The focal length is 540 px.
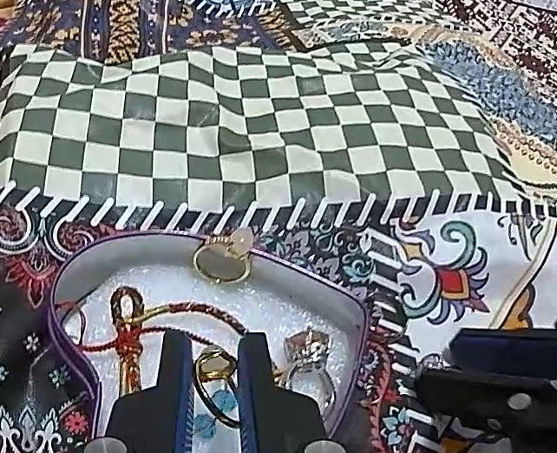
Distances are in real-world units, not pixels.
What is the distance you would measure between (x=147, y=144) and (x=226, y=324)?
3.87 inches

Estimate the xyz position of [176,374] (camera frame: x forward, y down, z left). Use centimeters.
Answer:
(10.2, 2.9, 2.0)

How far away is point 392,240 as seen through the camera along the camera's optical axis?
225 millimetres

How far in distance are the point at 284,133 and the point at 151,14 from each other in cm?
23.2

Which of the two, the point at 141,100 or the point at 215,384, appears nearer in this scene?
the point at 215,384

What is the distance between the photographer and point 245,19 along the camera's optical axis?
450 mm

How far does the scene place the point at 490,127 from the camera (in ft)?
0.919

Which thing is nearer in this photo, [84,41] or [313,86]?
[313,86]

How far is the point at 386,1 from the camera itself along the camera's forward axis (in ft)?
1.596

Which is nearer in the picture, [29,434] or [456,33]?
[29,434]

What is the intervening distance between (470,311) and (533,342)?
0.050 m

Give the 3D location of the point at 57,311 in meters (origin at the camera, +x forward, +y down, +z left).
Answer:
(0.150, 0.026, 0.066)

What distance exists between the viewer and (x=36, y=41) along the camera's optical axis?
0.365 meters

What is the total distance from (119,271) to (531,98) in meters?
0.327

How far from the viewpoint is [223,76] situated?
0.270 meters

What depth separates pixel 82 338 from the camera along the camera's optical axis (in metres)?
0.153

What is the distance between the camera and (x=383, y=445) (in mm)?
172
